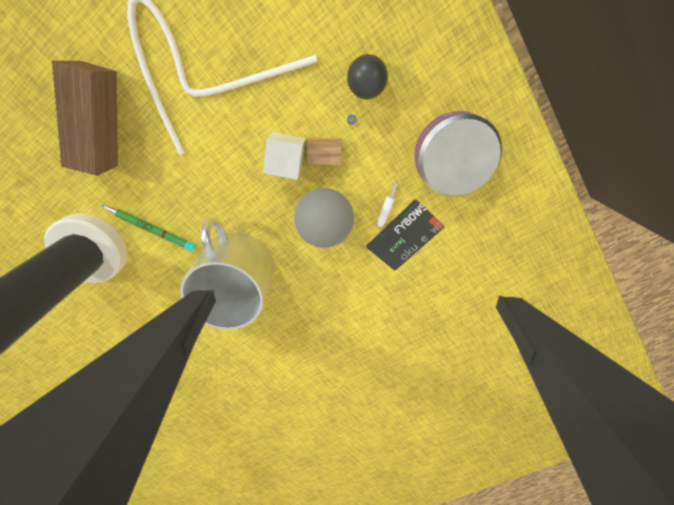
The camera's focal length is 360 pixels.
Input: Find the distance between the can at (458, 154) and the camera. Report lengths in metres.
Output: roughly 0.365 metres
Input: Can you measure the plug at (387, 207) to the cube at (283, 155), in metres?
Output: roughly 0.133 metres
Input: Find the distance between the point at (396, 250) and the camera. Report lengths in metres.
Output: roughly 0.457 metres
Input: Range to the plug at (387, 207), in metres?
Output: roughly 0.420 metres
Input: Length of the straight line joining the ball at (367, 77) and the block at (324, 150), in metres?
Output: roughly 0.087 metres
